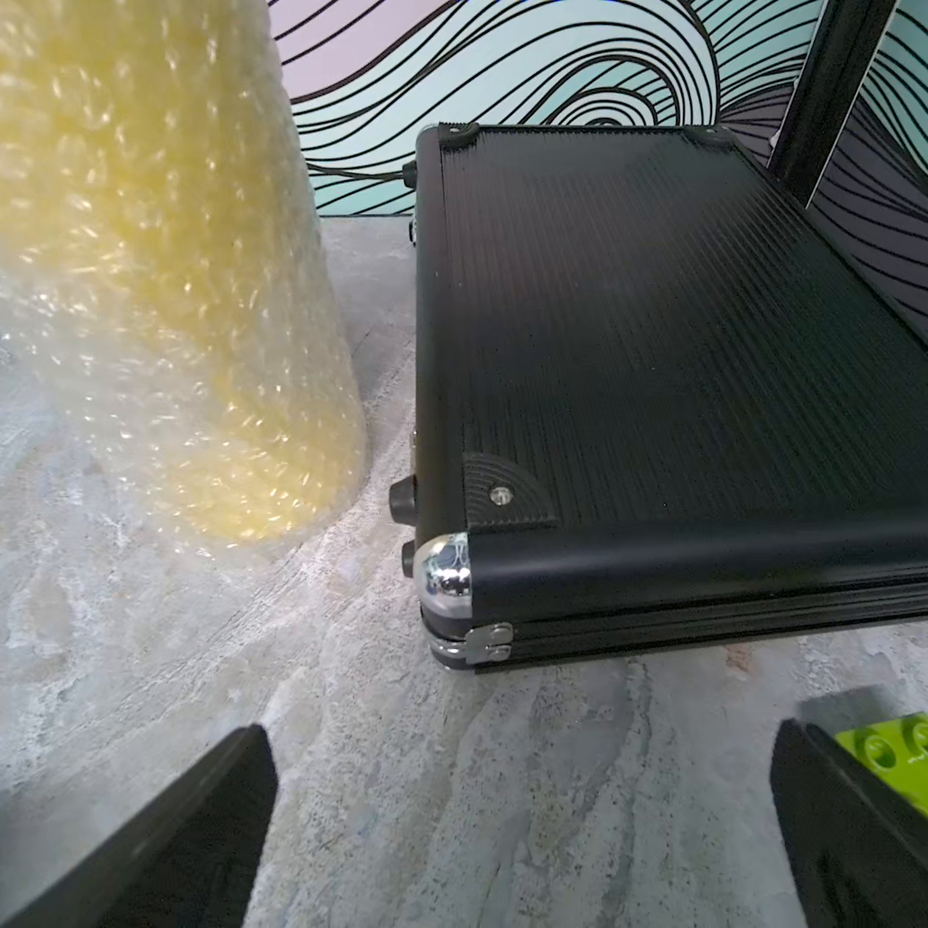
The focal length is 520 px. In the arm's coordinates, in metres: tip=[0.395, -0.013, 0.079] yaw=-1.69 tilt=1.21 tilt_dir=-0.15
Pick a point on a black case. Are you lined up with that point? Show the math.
Black case: at (680, 363)
Where the gripper would land if lowered straight down: (496, 837)
Gap right in the picture ≈ 0.060 m
Gap up in the picture ≈ 0.126 m
Picture right, in the arm's axes = (cos(yaw), sin(yaw)) = (cos(-1.69), sin(-1.69)) = (-0.119, -0.993)
Picture up, in the arm's axes = (-sin(yaw), cos(yaw)) = (0.993, -0.119)
Move = gap right * picture right + gap up * picture up = 0.060 * (-0.119, -0.993) + 0.126 * (0.993, -0.119) = (0.118, -0.075) m
Target = tip + move = (0.395, -0.013) + (0.118, -0.075) = (0.513, -0.088) m
Distance to move = sqrt(0.118^2 + (-0.075)^2) = 0.140 m
Lined up (within 0.02 m)? 0.140 >= 0.02, so no
